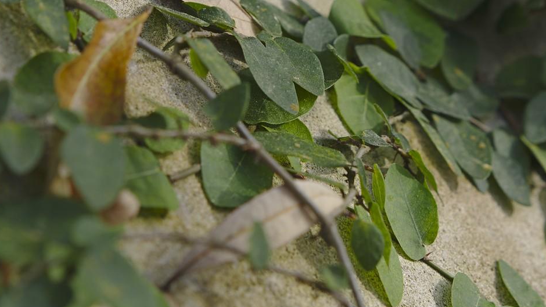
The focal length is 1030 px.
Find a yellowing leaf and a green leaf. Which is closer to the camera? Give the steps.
Yellowing leaf: pixel (269, 219), depth ≈ 26.7 cm
Green leaf: pixel (131, 299), depth ≈ 22.3 cm
Compare the depths: 22.3 < 26.7
Closer: green leaf
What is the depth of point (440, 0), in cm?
40.3
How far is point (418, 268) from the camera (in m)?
0.313
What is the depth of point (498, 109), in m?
0.398
